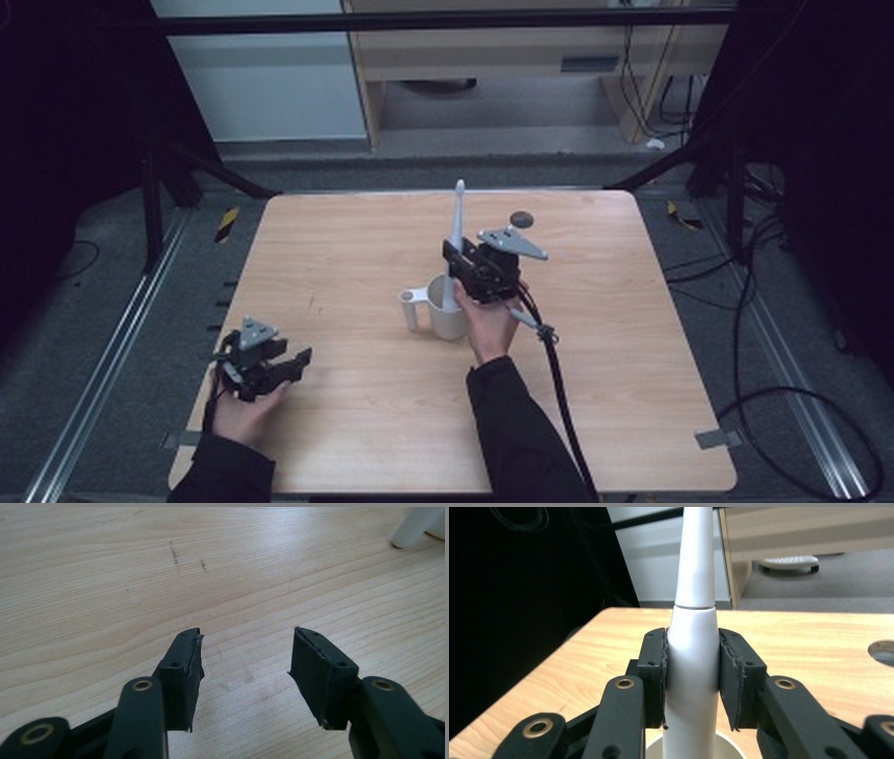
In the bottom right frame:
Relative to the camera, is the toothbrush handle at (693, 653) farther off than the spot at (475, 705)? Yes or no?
No.
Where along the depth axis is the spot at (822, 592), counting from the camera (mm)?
About 1380 mm from the camera.
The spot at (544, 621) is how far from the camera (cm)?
Approximately 127.3 cm.
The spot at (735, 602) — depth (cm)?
Estimated at 147.7 cm.
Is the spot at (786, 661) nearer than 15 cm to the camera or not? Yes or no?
No.
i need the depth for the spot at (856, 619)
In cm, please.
It's roughly 32.9 cm from the lens.
